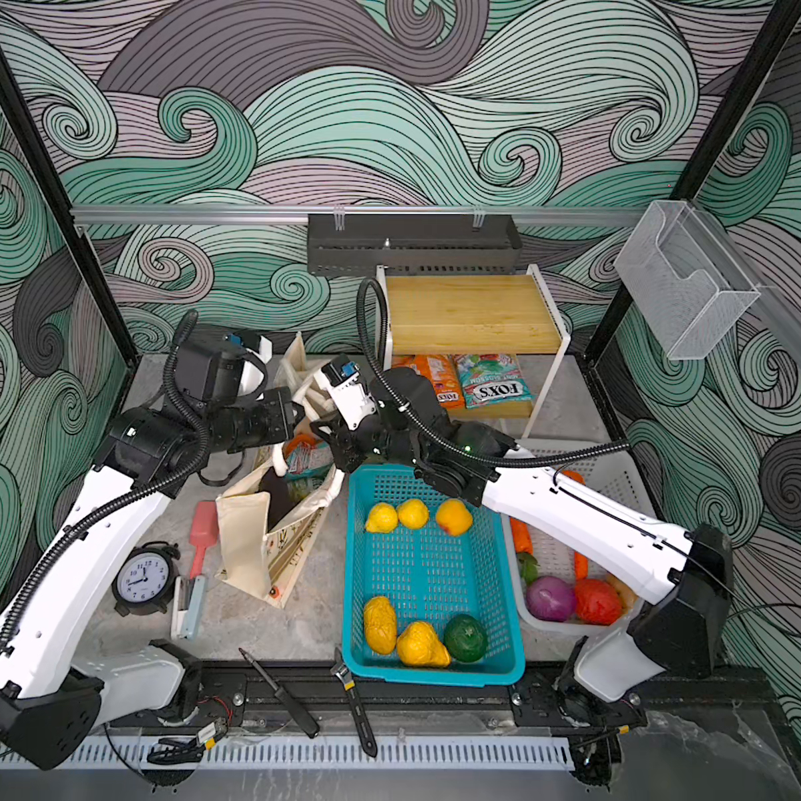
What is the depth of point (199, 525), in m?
0.921
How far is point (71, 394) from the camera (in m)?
1.019
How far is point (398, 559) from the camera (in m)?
0.896
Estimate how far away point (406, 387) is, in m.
0.532
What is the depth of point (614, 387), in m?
1.193
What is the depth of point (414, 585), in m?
0.870
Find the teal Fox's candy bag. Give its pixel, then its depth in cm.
(487, 378), 93.0 cm
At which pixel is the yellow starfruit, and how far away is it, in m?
(381, 624), 0.777 m
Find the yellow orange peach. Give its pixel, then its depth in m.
(454, 516), 0.903 m
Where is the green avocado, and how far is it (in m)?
(464, 636), 0.761 m
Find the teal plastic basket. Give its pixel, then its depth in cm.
(479, 561), 86.3 cm
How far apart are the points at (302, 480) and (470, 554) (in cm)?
33.9
